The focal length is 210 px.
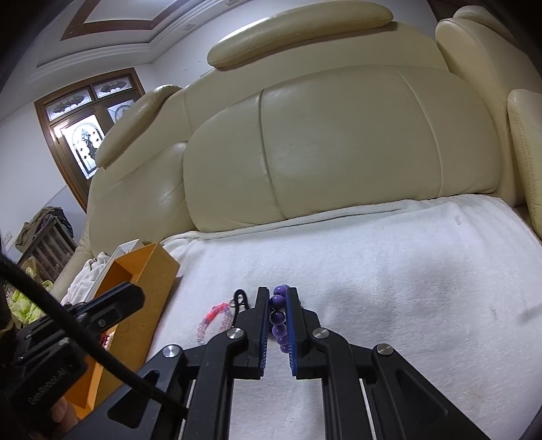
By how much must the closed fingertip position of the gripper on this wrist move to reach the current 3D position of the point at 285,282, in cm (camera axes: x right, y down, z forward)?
(1.2, 1.6, 11.4)

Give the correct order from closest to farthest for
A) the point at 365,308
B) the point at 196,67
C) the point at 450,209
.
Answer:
the point at 365,308 < the point at 450,209 < the point at 196,67

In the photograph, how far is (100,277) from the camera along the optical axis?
438 mm

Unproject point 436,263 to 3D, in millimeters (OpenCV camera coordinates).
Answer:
(177, 27, 176)

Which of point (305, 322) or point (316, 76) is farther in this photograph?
point (316, 76)

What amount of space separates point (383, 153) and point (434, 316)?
23.0 centimetres

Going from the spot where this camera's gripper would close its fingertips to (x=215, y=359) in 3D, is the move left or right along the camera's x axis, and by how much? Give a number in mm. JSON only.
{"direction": "left", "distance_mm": 22}

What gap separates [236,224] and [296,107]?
23.6 cm

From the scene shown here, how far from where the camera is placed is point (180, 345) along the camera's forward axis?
21.7 centimetres

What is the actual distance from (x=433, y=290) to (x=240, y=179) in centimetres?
32.9

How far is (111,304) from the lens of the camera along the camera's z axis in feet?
0.319

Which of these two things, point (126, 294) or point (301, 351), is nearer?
point (301, 351)

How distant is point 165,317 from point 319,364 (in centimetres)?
28.0

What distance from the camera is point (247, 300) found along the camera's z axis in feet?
0.760

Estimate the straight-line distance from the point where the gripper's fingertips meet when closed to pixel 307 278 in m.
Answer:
0.113

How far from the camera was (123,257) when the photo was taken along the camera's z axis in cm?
36.1

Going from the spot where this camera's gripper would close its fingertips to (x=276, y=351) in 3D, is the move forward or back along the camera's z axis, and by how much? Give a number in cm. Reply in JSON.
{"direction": "forward", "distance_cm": 4.9}

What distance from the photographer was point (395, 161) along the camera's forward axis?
0.836 ft

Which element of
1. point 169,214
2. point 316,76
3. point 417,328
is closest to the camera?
point 417,328

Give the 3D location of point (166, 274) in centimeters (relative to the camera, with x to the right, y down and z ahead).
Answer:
(-17.6, 5.9, 30.4)

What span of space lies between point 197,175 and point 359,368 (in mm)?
443

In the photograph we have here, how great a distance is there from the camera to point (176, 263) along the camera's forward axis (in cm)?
33.1

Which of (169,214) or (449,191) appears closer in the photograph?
(449,191)

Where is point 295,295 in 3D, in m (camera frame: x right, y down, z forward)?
(0.012, 0.032, 0.114)

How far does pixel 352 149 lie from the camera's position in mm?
271

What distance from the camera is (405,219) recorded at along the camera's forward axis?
24.5 centimetres

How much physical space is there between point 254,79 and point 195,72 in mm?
3946
